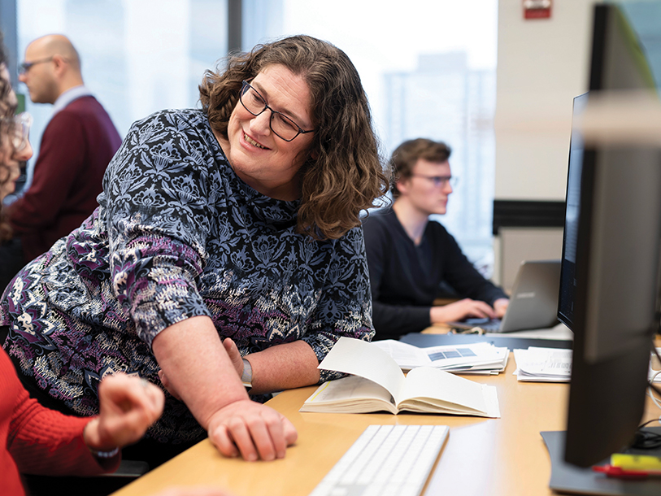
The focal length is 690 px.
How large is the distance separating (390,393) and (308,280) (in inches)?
11.9

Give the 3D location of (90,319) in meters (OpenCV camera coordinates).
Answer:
(-0.41, 0.12, 1.18)

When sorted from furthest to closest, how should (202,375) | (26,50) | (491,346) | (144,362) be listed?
(26,50), (491,346), (144,362), (202,375)

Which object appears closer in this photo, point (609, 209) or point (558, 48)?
point (609, 209)

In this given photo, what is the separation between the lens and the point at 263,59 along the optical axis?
1.33 metres

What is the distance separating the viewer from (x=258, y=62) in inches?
52.9

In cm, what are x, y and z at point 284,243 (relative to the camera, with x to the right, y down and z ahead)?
(-9, -1, 129)

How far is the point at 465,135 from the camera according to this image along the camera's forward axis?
0.40 m

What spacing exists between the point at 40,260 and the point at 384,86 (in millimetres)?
2745

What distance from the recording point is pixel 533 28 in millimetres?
3431

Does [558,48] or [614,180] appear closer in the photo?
[614,180]

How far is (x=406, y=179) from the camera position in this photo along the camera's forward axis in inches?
110

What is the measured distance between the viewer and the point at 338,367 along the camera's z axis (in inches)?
42.7

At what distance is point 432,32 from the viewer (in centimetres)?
370

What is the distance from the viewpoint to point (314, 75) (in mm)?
1290

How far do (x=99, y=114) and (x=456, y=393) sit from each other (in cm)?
224

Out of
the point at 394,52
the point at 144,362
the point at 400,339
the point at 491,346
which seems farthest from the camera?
the point at 394,52

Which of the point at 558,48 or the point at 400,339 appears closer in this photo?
the point at 400,339

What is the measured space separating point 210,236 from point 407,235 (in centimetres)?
163

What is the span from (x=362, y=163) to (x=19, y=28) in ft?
11.4

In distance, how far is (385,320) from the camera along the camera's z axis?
7.60 feet

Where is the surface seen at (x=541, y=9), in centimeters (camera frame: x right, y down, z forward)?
(104, -118, 340)

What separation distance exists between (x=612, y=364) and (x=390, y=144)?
3.23 m
